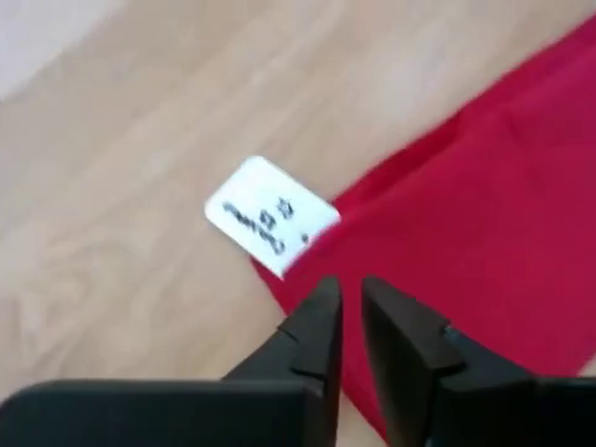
What is the direct line distance between the small white tag at (271, 232) and the red fabric at (530, 212)? Round it.
~13 cm

So how far is pixel (415, 191) from pixel (24, 158)? Round it.
~18 cm

Could you estimate how far the red fabric at (530, 212) is from the camera? Round it.
~19 cm

Would pixel (132, 293) be more than 8 cm from the camera in this shot? (Y/N)
Y

Calculate the distance from pixel (189, 61) to pixel (78, 46). Round it.
~5 cm

Guess how far the small white tag at (271, 232) is from the lens. Round it.
~18 cm

Looking at this photo, what's the depth of pixel (78, 46)? Round it.
~19 cm

What distance is pixel (189, 61) from the camera at? Round it.
~19 cm

